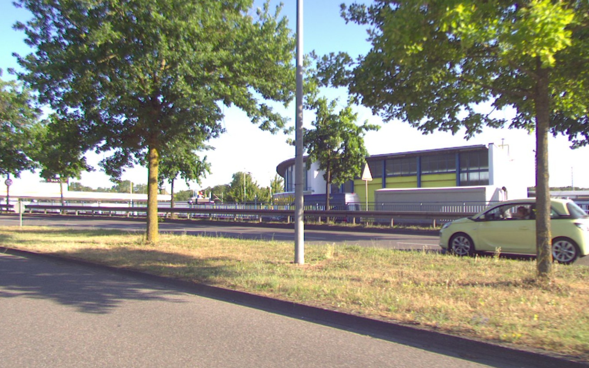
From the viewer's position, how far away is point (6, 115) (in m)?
21.7

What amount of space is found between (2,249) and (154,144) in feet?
17.5

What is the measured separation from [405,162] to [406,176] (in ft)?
3.55

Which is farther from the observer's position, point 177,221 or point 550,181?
point 177,221

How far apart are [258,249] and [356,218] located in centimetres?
899

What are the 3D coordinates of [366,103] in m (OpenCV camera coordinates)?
(1.20, -1.29, 7.21)

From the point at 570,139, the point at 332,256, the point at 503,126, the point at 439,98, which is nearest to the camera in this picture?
the point at 439,98

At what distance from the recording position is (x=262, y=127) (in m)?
12.4

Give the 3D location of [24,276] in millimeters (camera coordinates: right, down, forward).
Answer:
(-5524, 1844, 9441)

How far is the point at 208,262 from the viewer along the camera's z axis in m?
9.84

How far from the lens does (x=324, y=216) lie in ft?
70.0

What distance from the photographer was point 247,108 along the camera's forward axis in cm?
1166

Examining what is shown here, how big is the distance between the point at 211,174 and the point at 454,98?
24885mm

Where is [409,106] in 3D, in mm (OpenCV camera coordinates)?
(1989, -1311, 7583)

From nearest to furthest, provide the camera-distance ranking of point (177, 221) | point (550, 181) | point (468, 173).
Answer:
point (550, 181), point (177, 221), point (468, 173)

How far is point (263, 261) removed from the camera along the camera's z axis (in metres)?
9.75

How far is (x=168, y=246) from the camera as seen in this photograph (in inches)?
519

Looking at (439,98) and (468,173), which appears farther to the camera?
(468,173)

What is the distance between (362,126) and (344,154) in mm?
1602

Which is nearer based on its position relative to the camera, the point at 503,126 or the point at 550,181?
the point at 550,181

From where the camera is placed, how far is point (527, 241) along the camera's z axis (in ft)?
31.9

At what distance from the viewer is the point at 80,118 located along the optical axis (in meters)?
15.2

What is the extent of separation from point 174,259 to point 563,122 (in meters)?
12.8
